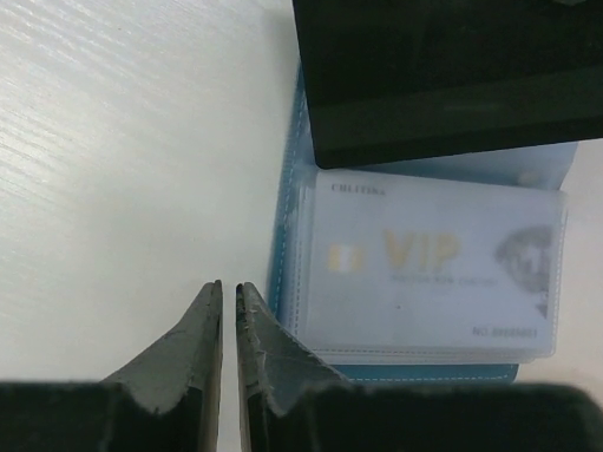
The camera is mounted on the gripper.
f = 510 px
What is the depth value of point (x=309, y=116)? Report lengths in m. 0.142
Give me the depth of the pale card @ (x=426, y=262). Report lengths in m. 0.169
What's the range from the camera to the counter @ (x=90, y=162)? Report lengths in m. 0.146
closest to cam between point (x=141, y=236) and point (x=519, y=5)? point (x=519, y=5)
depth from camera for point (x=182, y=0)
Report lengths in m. 0.144
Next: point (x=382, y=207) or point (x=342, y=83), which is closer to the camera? point (x=342, y=83)
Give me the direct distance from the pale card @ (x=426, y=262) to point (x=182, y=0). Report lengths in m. 0.109
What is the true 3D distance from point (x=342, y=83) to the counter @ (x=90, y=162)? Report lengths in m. 0.077
